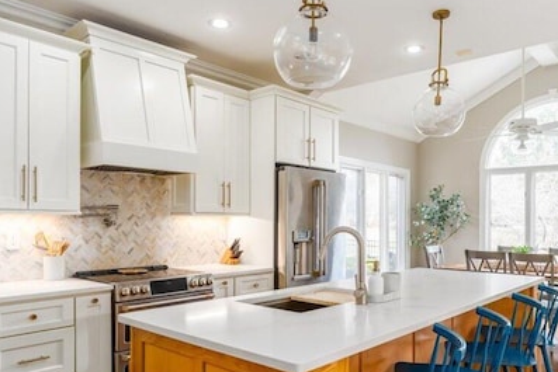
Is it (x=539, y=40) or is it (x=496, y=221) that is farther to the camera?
(x=496, y=221)

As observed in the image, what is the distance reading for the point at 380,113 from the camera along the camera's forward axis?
6670 mm

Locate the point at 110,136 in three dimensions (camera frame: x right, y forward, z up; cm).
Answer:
(-113, 322, 32)

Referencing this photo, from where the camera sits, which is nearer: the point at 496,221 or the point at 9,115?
the point at 9,115

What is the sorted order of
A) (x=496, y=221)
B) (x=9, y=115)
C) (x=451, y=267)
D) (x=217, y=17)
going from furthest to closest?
1. (x=496, y=221)
2. (x=451, y=267)
3. (x=217, y=17)
4. (x=9, y=115)

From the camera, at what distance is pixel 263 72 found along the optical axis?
15.4ft

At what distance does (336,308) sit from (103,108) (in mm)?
2167

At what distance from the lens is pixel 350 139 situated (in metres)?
6.43

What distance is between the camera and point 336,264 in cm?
459

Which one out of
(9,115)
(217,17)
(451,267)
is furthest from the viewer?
(451,267)

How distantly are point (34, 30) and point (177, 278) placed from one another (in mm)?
1818

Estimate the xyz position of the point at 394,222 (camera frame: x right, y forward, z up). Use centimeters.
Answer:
(186, 736, -60)

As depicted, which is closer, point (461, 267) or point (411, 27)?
point (411, 27)

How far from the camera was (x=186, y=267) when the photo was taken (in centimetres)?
413

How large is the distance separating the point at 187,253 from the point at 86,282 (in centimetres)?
120

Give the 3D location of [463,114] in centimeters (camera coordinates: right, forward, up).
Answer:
(127, 319, 49)

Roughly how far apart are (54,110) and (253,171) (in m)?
1.77

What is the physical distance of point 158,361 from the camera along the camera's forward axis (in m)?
1.78

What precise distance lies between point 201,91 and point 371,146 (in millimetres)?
3433

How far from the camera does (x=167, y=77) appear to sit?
368cm

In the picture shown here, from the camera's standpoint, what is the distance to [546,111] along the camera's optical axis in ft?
21.6

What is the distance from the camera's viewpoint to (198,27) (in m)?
3.63

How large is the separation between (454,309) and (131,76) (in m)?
2.69
